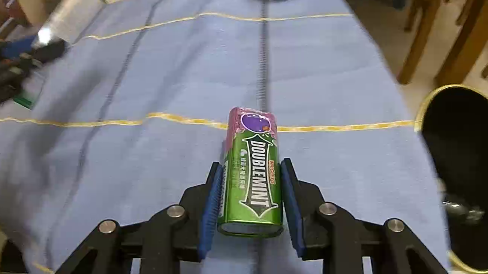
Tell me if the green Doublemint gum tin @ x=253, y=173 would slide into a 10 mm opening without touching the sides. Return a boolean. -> False
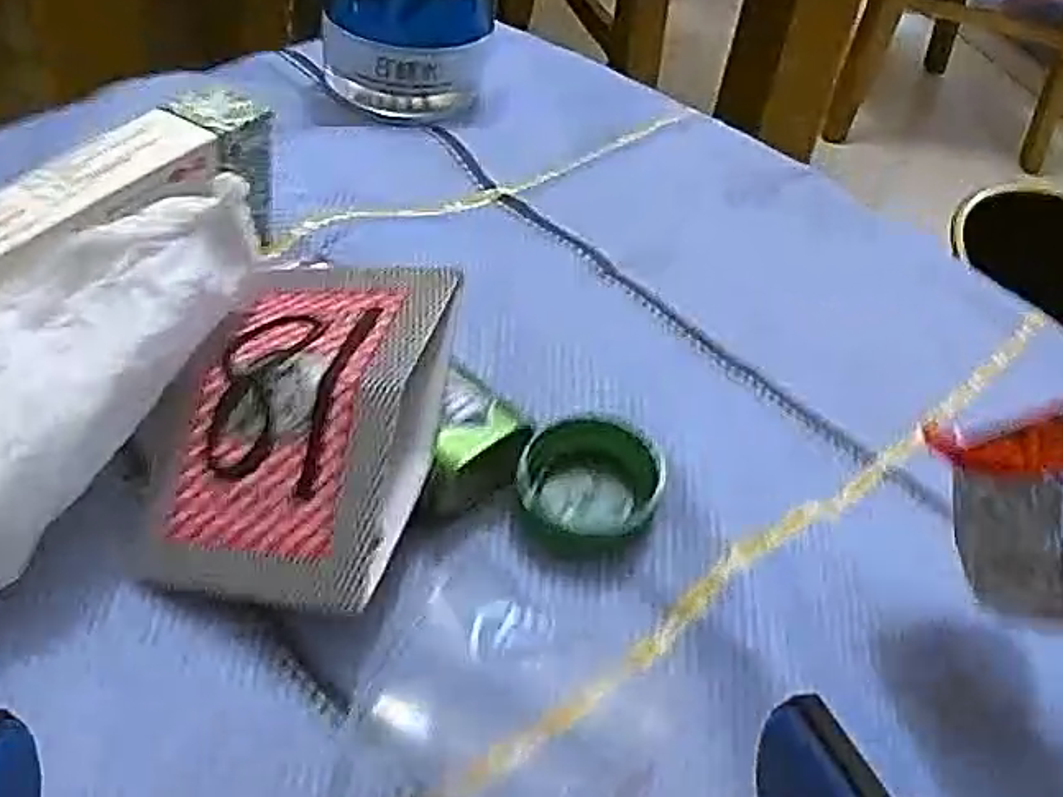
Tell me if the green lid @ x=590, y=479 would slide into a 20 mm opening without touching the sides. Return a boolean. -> False
